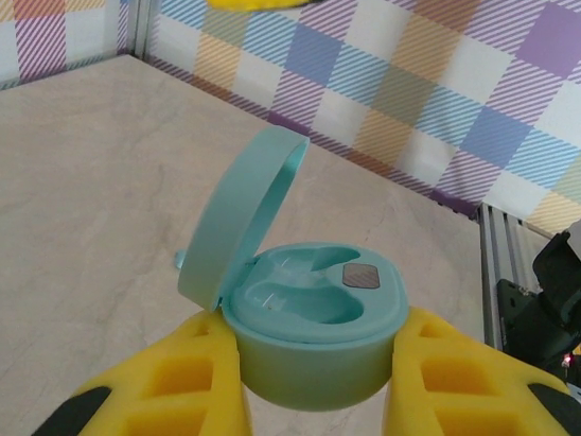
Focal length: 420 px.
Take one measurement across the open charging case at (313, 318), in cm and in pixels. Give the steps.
Real span ≈ 4.9 cm
Edge pixels: (220, 181), (367, 397)
Apparent span = sqrt((367 - 220)^2 + (397 - 181)^2) = 261 px
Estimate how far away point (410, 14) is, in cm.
67.3
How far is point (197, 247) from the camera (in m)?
0.08
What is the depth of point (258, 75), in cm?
80.0
